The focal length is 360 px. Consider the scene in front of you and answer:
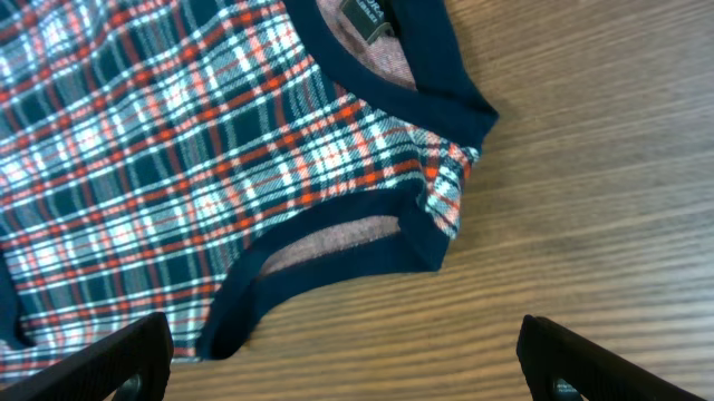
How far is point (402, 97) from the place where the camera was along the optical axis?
0.179 meters

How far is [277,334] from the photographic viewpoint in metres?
0.253

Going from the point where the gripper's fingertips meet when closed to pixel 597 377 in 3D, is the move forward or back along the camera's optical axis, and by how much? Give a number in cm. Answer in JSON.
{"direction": "back", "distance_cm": 2.7}

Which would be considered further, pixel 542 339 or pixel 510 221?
pixel 510 221

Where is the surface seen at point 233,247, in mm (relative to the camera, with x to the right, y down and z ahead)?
(-80, 32, 241)

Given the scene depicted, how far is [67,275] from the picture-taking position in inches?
11.67

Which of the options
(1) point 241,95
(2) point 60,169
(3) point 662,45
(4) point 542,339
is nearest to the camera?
(4) point 542,339

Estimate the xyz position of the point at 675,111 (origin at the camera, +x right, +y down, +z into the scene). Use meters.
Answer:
(0.149, -0.041, 0.166)

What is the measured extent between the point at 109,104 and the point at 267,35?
0.133 metres

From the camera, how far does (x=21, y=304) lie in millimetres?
320

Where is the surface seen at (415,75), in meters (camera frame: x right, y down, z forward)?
(0.032, -0.065, 0.188)

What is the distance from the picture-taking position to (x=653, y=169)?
173 millimetres

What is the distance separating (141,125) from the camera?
24.3 centimetres

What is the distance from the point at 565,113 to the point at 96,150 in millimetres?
304

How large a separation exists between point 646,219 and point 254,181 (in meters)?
0.215

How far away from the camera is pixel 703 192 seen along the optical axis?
6.66 inches

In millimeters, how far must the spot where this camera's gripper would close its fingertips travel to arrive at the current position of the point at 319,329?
158

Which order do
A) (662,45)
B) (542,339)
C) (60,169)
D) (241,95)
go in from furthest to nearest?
(60,169) → (241,95) → (662,45) → (542,339)

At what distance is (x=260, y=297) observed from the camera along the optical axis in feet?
0.803

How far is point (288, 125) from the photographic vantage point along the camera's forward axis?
0.211 m

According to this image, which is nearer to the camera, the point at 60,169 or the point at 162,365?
the point at 162,365

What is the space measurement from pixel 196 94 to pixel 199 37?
0.034 meters

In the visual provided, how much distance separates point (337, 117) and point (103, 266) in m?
0.228

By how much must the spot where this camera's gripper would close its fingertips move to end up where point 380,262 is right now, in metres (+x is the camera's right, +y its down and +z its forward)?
(0.016, 0.002, 0.119)

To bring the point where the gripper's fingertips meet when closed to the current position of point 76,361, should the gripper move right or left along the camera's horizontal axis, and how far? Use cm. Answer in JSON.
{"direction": "left", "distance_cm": 5.0}

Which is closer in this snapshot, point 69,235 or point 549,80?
point 549,80
